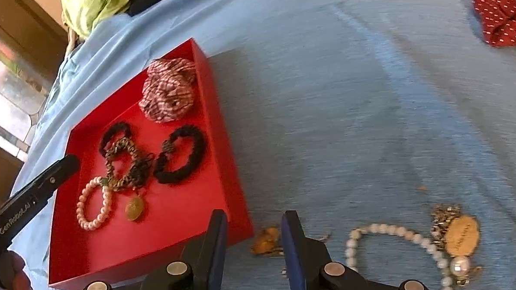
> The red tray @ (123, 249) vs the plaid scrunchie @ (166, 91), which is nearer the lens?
red tray
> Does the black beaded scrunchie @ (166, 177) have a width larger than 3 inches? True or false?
false
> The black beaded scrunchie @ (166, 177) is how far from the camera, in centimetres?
22.9
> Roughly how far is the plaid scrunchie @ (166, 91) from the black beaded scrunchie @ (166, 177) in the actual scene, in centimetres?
9.2
